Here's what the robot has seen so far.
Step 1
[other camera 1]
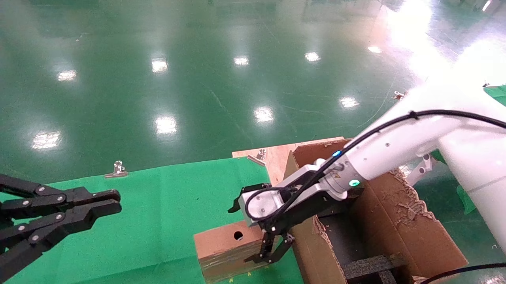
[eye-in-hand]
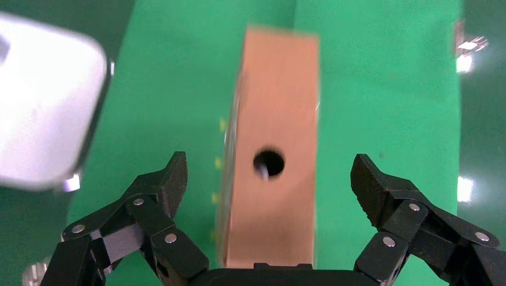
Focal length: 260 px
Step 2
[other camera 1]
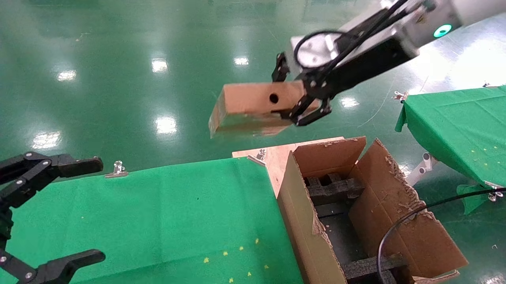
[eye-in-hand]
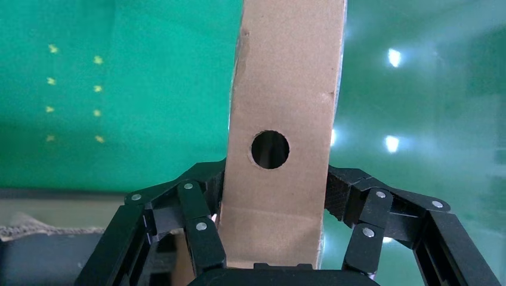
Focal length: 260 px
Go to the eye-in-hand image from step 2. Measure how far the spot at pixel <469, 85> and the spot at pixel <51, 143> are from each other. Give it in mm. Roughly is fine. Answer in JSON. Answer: {"value_mm": 1334}
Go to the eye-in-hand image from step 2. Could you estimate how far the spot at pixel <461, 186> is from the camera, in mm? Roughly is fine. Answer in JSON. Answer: {"value_mm": 970}
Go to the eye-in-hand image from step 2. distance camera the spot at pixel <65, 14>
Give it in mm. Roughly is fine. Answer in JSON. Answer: {"value_mm": 488}
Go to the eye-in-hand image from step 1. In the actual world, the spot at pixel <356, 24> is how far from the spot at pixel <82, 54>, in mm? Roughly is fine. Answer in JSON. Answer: {"value_mm": 473}
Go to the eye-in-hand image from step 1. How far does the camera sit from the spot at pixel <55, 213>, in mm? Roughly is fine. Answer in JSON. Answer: {"value_mm": 382}
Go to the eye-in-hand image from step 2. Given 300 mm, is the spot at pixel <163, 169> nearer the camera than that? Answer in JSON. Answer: {"value": false}
